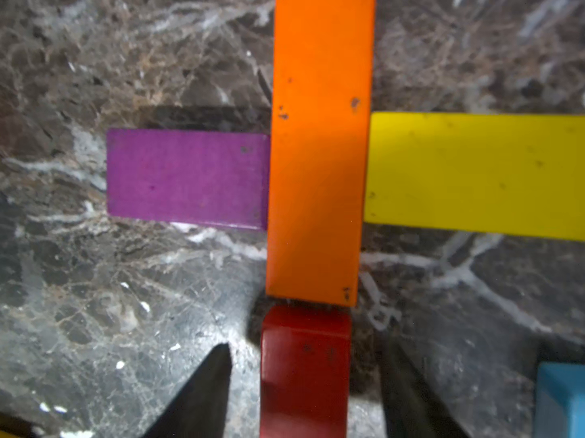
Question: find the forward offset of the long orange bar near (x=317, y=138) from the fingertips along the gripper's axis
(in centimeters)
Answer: Around 1.7 cm

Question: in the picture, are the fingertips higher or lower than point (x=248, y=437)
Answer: Higher

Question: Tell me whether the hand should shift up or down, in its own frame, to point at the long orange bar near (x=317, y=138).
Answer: Up

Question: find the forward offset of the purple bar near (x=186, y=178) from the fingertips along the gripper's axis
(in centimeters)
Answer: Around 2.0 cm

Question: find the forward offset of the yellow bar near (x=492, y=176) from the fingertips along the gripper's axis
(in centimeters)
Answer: Around 0.6 cm

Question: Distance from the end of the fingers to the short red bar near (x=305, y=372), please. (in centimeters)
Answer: Around 0.9 cm

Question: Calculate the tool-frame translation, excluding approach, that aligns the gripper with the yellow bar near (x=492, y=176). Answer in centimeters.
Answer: Right by 5.1 cm / up by 6.1 cm

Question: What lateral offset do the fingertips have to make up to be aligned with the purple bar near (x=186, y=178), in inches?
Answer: Left by 1.5 in

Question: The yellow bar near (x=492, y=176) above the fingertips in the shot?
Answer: Yes

